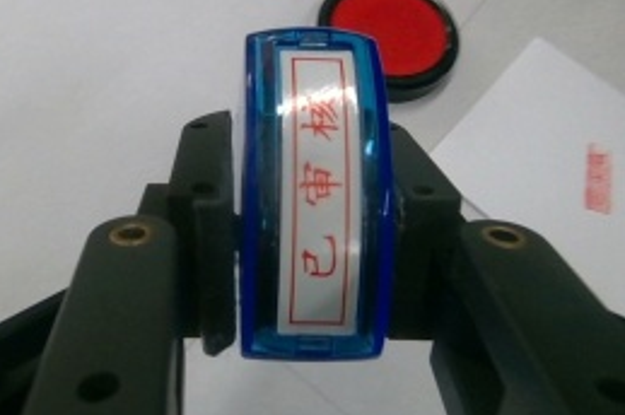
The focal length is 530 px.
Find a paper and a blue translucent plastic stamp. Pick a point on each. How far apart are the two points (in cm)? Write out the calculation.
Paper: at (570, 165), depth ≈ 23.8 cm
Blue translucent plastic stamp: at (314, 273), depth ≈ 8.4 cm
Gap across the image ≈ 13.9 cm
Depth gap = 23.8 - 8.4 = 15.4 cm
Total distance = sqrt(gap across the image^2 + depth gap^2) = sqrt(13.9^2 + 15.4^2) = 20.7 cm
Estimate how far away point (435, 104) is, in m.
0.25
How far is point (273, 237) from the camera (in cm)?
8.4
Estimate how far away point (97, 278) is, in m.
0.07
